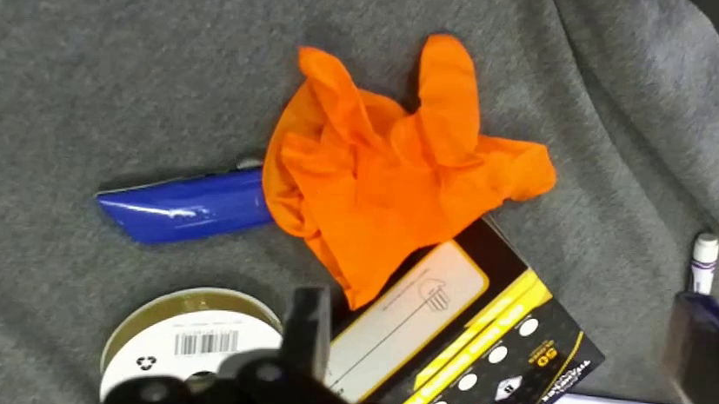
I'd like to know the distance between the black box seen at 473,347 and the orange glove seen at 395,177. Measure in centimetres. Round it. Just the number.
9

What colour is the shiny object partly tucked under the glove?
The shiny object is blue.

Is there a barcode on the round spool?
Yes, there is.

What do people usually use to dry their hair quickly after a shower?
A hair dryer

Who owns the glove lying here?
The photo can't tell me that.

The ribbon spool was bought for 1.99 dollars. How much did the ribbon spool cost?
1.99 dollars

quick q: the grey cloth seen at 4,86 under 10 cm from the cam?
No.

